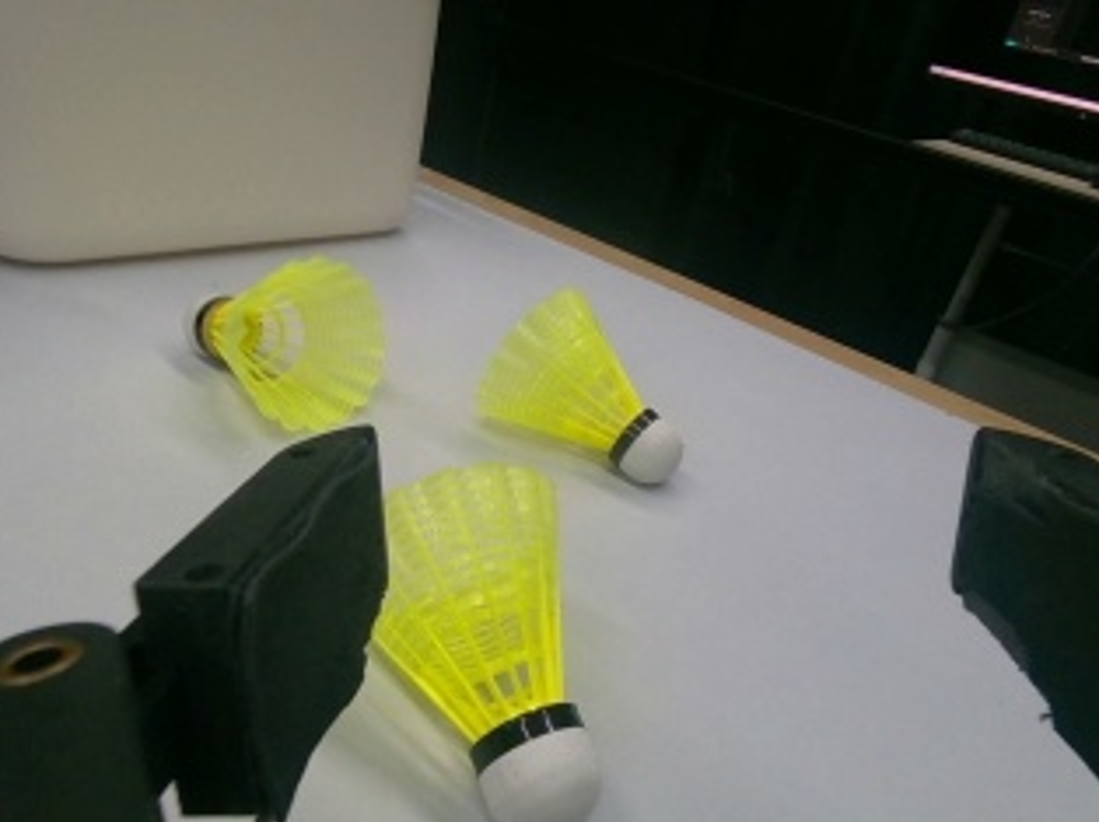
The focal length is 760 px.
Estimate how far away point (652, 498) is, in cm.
30.3
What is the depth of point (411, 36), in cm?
42.8
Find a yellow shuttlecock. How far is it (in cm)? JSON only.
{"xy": [467, 638], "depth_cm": 17.7}
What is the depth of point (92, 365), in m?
0.29
